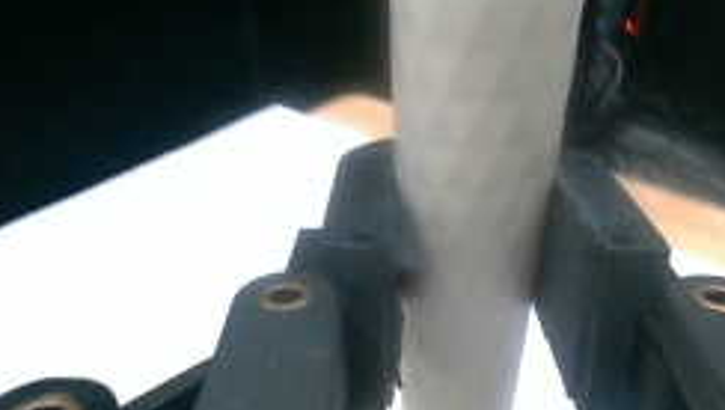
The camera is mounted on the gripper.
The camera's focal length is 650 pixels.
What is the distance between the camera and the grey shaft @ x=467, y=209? 86 mm
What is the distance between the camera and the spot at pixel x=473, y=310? 96 mm
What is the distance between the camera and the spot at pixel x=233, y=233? 429 mm
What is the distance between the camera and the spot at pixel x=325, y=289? 72 mm
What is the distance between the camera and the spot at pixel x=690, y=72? 1759 mm
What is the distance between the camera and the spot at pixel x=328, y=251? 76 mm
